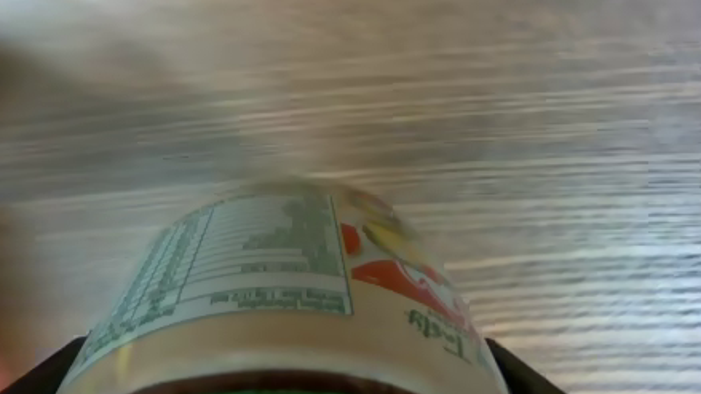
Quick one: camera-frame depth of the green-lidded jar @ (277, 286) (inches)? 2.8 in
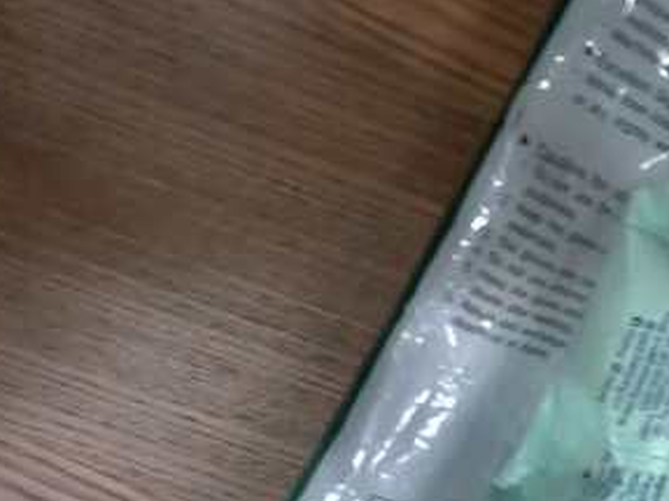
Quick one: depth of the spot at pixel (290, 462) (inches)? 7.1 in
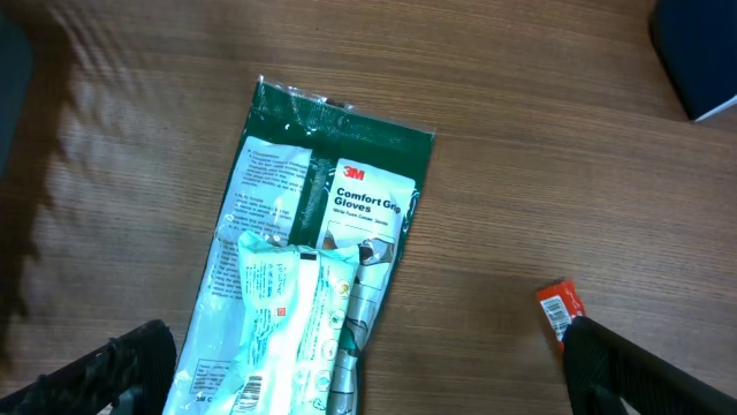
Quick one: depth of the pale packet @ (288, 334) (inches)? 9.2 in
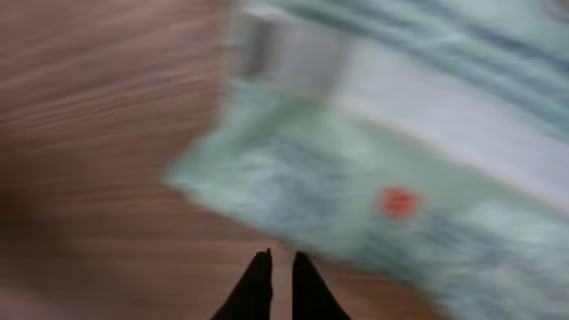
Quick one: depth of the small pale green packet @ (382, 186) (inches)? 3.1 in
